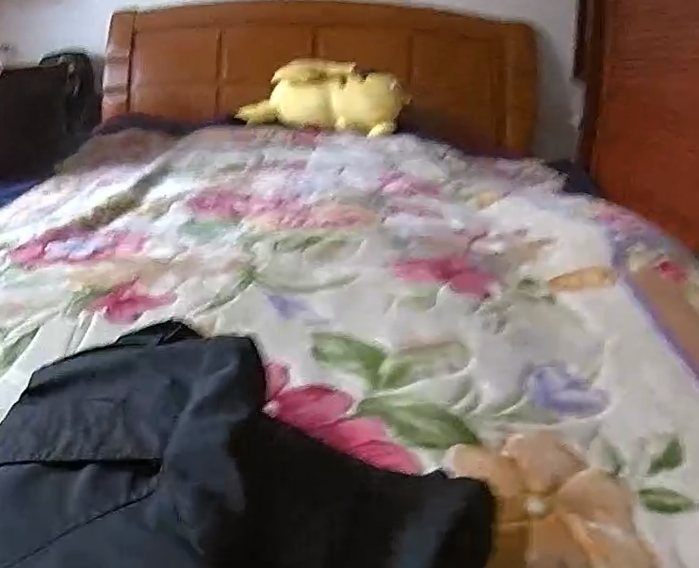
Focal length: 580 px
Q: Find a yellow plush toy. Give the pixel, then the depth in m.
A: (333, 97), 1.61 metres
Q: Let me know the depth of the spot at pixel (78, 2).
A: The z-distance from the camera to the spot at pixel (78, 2) is 1.80 metres.
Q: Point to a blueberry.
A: I don't see a blueberry.
